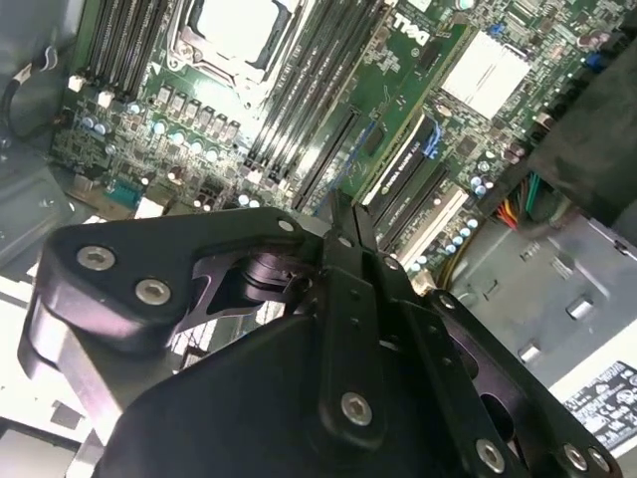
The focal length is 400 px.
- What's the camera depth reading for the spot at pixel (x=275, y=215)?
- 119 mm
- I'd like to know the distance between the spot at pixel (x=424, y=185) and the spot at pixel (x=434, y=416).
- 249 mm
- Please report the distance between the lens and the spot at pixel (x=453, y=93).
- 267 mm
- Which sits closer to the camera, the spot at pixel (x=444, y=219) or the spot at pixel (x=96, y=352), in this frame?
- the spot at pixel (x=96, y=352)
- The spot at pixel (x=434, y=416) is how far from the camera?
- 74 mm
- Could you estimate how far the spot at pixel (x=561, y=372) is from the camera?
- 207 mm
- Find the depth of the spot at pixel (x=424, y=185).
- 304 mm
